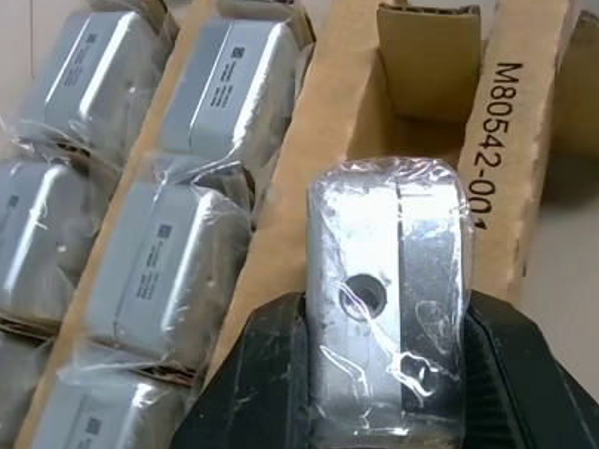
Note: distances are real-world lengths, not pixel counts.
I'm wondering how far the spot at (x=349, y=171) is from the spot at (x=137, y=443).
73 millimetres

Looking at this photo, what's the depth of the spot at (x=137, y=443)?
120 millimetres

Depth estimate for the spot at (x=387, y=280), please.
85 millimetres

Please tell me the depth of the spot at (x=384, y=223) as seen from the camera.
89 millimetres

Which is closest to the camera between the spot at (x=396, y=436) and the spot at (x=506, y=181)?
the spot at (x=396, y=436)

